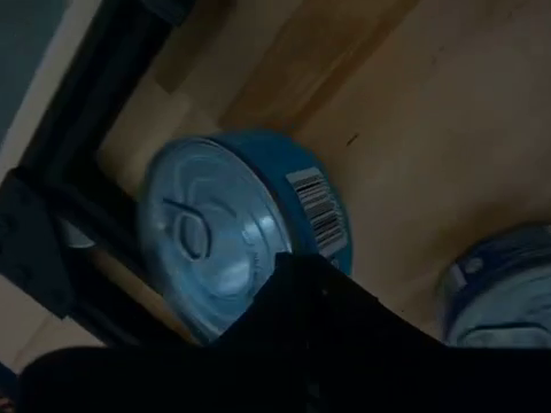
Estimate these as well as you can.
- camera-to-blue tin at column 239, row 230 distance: 4.8 inches.
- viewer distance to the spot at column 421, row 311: 7.1 inches.
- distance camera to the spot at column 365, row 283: 7.1 inches.
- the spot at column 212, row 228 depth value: 4.9 inches.
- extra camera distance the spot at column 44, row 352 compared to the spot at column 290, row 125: 3.1 inches.
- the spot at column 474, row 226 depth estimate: 6.3 inches.
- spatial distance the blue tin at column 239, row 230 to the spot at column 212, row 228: 0.4 inches.
